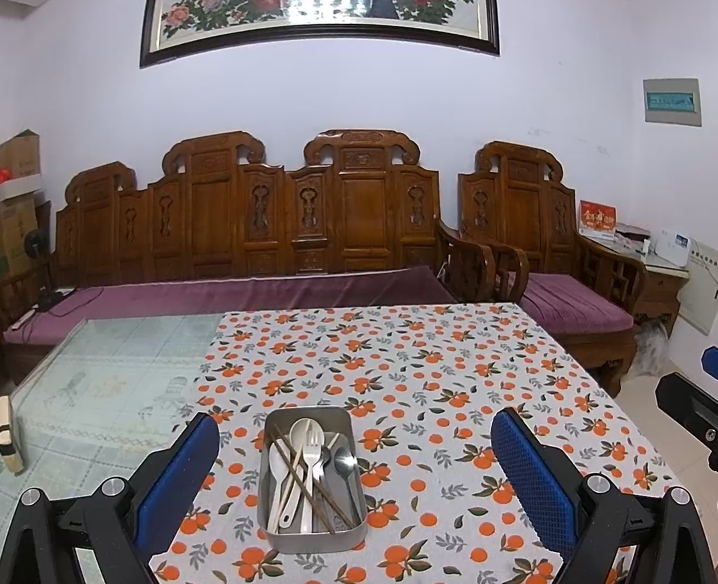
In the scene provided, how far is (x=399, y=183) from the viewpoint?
4.906 ft

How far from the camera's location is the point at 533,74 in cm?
136.1

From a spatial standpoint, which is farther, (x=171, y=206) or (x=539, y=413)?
(x=171, y=206)

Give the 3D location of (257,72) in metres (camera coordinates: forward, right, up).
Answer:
(1.306, -0.468, 1.040)

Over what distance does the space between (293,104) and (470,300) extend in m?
1.152

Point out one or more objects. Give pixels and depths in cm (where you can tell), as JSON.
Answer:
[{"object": "table", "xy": [96, 384], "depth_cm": 56.0}, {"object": "orange-print cloth", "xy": [440, 384], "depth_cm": 60.6}, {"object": "utensils", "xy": [310, 466], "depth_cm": 40.1}, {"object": "metal tray", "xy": [313, 531]}]

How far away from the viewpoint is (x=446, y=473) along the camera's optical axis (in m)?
0.415

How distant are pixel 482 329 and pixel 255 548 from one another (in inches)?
27.28

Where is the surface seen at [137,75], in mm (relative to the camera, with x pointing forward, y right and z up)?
(1213, -1131, 1154)

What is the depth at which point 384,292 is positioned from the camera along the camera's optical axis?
4.297ft

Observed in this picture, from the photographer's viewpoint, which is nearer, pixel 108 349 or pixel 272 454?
pixel 272 454

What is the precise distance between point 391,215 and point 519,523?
1.350 meters

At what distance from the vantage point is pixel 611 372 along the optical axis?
3.840ft

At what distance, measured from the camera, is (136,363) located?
64.4 centimetres

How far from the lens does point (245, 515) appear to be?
34.3 centimetres

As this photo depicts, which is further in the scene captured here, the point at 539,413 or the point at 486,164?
the point at 486,164

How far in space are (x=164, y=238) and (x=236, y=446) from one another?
4.406 feet

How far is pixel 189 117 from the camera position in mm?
1344
